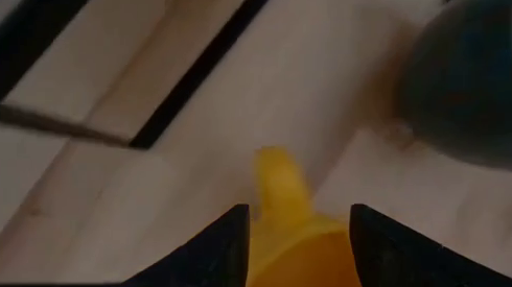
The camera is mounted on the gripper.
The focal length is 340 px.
Prompt: To line the hand up with the dark mug at pixel (502, 86), how far left or right, and how far up or down? Answer in a sentence.
Response: The sideways and vertical offset from the gripper's axis to the dark mug at pixel (502, 86) is 7.2 cm to the right and 4.0 cm up.

Prompt: How far forward along the approach axis does the dark mug at pixel (502, 86) sit relative to the gripper's fingertips? Answer in a sentence.
Response: To be level with the dark mug at pixel (502, 86), the gripper must still advance 2.7 cm.

